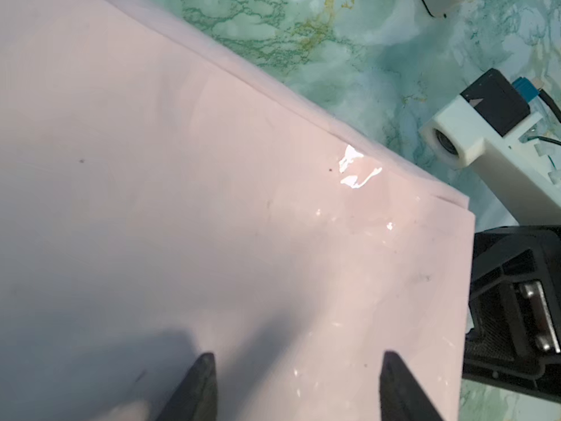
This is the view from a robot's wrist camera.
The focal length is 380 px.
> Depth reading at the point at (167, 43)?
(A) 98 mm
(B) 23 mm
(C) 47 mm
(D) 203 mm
A
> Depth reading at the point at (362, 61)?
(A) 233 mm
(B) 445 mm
A
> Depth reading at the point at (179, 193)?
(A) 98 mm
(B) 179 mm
A
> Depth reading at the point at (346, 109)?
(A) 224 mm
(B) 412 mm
A
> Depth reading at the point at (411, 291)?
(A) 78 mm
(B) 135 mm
B
